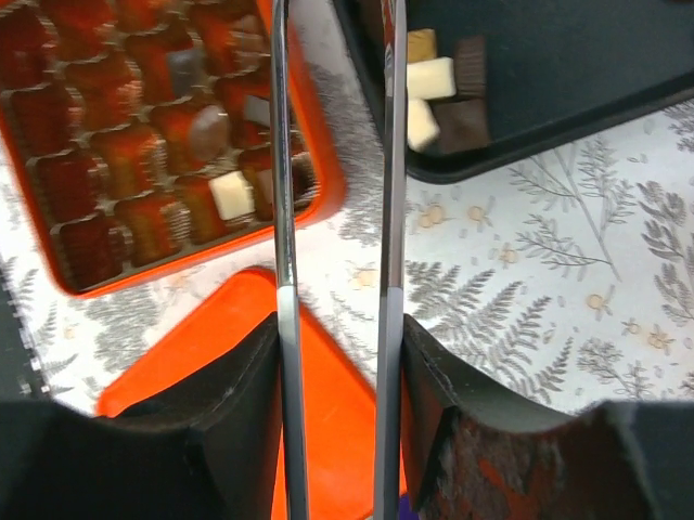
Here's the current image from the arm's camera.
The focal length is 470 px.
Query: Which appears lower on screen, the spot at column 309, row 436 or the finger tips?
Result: the spot at column 309, row 436
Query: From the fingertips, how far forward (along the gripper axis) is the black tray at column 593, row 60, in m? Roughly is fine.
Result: ~0.18 m
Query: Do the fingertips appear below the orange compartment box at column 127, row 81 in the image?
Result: yes
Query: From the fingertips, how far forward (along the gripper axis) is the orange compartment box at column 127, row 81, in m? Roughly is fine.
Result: ~0.20 m
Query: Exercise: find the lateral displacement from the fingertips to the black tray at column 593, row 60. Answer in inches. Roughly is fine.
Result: right by 6 in
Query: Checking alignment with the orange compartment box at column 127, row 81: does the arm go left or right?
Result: left
